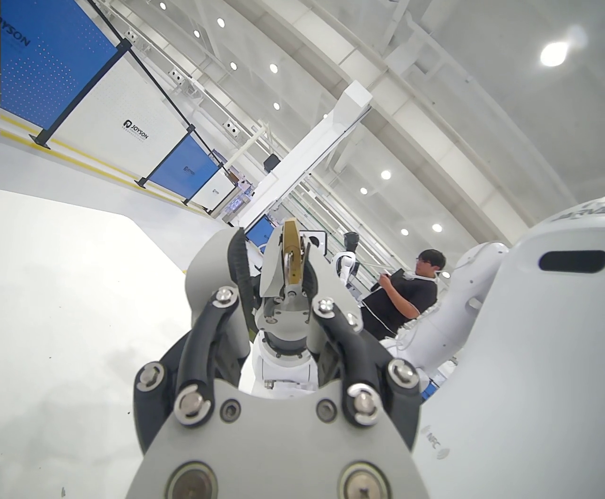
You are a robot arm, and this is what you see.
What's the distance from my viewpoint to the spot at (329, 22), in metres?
5.561 metres
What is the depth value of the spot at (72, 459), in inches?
7.2 inches
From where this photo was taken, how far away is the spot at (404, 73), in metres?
5.179 metres
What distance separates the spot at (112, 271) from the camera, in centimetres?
43.5 centimetres
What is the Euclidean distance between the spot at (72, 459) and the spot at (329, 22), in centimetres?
834.7 centimetres
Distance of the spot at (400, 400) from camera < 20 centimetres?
Yes
